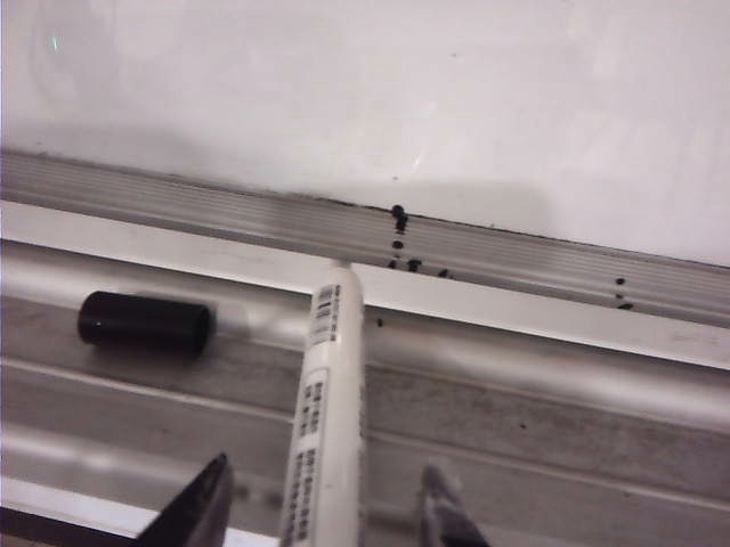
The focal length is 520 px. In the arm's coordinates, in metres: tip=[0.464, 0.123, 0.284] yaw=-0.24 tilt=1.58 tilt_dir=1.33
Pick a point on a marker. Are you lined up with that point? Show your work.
Marker: at (324, 422)
Going straight down, the gripper lands at: (323, 473)
Error right in the image ≈ 0.000 m
Error up in the image ≈ 0.010 m
Image right, in the arm's axes = (cos(yaw), sin(yaw)) = (cos(-0.24), sin(-0.24)) = (0.971, -0.238)
Image up, in the arm's axes = (-sin(yaw), cos(yaw)) = (0.238, 0.971)
Move = error right · image right + error up · image up = 0.000 · (0.971, -0.238) + 0.010 · (0.238, 0.971) = (0.002, 0.010) m
Target = tip + move = (0.464, 0.123) + (0.002, 0.010) = (0.466, 0.133) m
Length of the move = √(0.002² + 0.010²) = 0.010 m
Lined up (within 0.02 m)? 0.010 < 0.02, so yes
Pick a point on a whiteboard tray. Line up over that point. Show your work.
Whiteboard tray: at (548, 386)
Going straight down, the gripper lands at: (323, 473)
Error right in the image ≈ 0.059 m
Error up in the image ≈ 0.049 m
Image right, in the arm's axes = (cos(yaw), sin(yaw)) = (cos(-0.24), sin(-0.24)) = (0.971, -0.238)
Image up, in the arm's axes = (-sin(yaw), cos(yaw)) = (0.238, 0.971)
Move = error right · image right + error up · image up = 0.059 · (0.971, -0.238) + 0.049 · (0.238, 0.971) = (0.069, 0.034) m
Target = tip + move = (0.464, 0.123) + (0.069, 0.034) = (0.533, 0.157) m
Length of the move = √(0.069² + 0.034²) = 0.077 m
Lined up before the move (within 0.02 m)? 0.077 ≥ 0.02, so no
